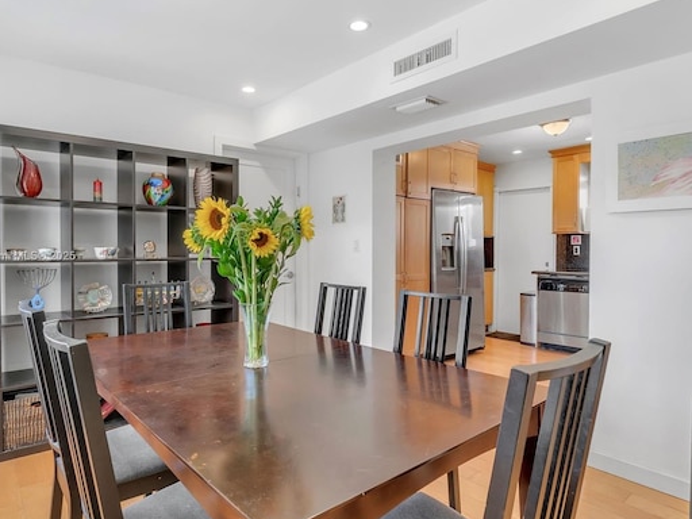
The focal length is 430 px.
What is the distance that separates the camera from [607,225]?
8.24 ft

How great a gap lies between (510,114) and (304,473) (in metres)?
2.74

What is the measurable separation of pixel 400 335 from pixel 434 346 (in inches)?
7.0

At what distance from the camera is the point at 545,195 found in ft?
20.0

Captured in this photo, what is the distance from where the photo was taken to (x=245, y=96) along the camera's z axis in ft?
12.3

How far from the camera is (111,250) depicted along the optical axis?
3102 mm

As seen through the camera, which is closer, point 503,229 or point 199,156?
point 199,156

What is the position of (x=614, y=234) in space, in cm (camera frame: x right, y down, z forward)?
(151, -14, 249)

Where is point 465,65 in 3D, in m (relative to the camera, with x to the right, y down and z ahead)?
(0.66, -1.07, 2.40)

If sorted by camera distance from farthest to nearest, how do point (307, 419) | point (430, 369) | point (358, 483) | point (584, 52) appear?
point (584, 52) → point (430, 369) → point (307, 419) → point (358, 483)

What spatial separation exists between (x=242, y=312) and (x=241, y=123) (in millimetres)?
2905

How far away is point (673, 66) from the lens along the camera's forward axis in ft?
7.42

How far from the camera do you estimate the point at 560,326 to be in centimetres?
523

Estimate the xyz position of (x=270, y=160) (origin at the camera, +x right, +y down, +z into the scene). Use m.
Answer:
(-0.77, -1.01, 4.41)

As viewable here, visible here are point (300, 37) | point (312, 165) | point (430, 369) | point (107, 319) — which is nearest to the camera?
point (430, 369)

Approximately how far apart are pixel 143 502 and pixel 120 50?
2808 mm

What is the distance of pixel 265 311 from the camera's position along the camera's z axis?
1603mm

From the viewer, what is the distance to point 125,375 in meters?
1.53

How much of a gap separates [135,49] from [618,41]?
111 inches

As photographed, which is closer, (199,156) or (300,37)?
(300,37)

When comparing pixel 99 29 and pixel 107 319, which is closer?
pixel 99 29

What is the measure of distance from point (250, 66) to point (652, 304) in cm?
296

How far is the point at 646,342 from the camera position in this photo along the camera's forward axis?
7.81 ft
